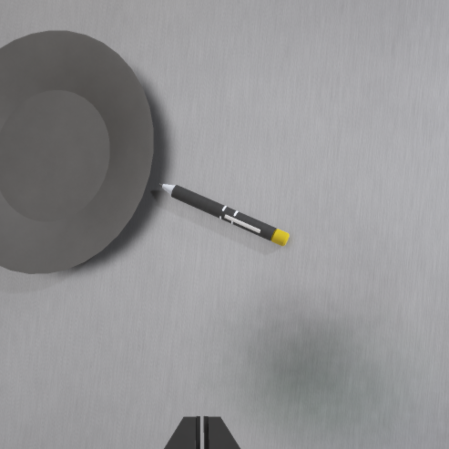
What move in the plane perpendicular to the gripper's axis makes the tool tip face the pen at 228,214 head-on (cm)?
right by 1.6, then up by 2.1

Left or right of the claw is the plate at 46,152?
left

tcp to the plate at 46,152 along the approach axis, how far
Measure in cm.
19.6

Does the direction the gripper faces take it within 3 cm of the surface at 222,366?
No.

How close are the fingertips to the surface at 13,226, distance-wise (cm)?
21.6

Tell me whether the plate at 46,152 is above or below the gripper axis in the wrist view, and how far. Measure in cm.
up by 4.5

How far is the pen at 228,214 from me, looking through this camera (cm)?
26.5

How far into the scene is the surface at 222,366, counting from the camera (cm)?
27.0

